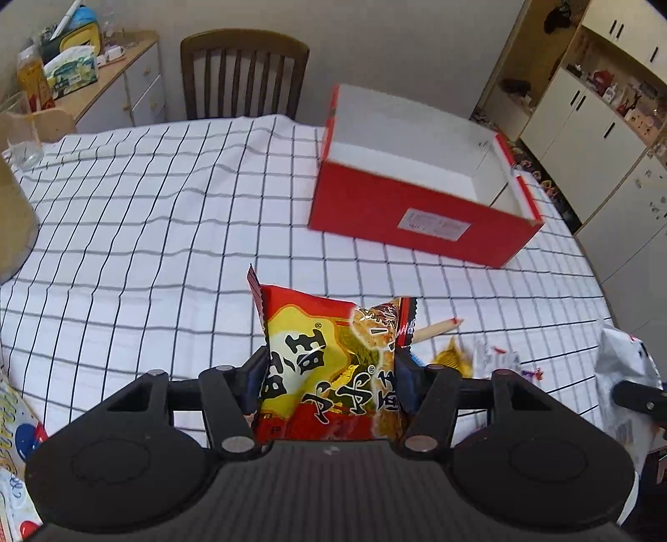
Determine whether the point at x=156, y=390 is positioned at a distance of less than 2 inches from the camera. No
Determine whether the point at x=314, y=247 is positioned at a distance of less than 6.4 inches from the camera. No
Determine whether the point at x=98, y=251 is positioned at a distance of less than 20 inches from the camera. Yes
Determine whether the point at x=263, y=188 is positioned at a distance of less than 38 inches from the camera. Yes
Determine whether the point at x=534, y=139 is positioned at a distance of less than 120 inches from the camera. Yes
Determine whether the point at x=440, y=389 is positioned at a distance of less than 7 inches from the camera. Yes
